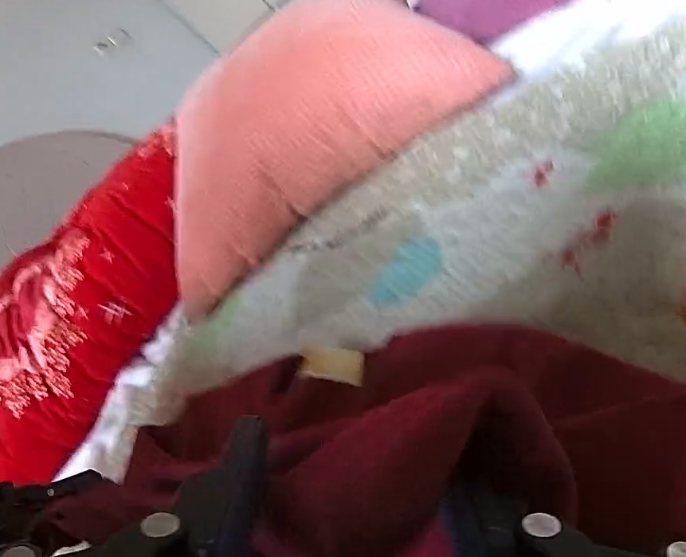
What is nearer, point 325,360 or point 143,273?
point 325,360

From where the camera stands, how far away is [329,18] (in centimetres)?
46.9

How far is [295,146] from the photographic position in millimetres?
449

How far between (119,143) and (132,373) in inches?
58.29

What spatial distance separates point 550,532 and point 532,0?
570mm

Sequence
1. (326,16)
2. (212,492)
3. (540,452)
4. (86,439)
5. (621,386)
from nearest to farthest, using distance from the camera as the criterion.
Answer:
1. (212,492)
2. (540,452)
3. (621,386)
4. (326,16)
5. (86,439)

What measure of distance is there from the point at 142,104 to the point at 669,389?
2166mm

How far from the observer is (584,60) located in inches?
13.30

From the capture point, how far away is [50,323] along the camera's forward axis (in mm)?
608

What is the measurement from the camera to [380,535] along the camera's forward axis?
0.304 ft

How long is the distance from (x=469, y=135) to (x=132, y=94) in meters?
1.93

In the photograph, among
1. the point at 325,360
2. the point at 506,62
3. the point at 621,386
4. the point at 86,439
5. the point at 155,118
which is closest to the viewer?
the point at 621,386

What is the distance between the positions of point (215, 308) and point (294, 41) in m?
0.30

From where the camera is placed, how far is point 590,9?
38.9 centimetres

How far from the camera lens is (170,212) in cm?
69.3

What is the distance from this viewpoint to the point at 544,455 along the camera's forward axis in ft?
0.35

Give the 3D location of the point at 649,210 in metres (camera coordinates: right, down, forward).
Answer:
(0.145, -0.034, 0.200)

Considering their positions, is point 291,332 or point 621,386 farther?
point 291,332

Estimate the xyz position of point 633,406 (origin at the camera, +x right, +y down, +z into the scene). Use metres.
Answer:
(0.091, 0.039, 0.131)

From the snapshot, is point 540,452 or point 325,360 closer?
point 540,452

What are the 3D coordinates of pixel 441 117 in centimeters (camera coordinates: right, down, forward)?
(8.8, -14.6, 42.2)

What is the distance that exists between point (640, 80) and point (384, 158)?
9.95 inches

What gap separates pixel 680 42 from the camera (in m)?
0.26
